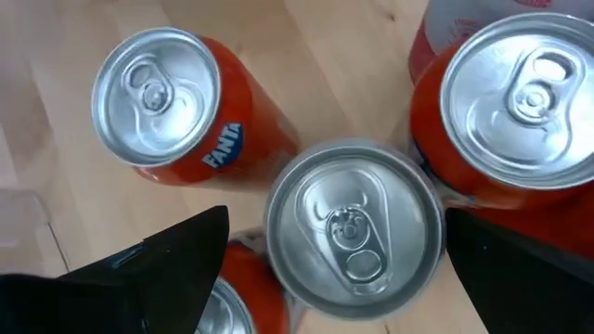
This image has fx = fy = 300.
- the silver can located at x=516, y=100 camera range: 3.4 inches
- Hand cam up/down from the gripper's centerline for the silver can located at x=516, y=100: up
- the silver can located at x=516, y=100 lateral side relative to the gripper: right
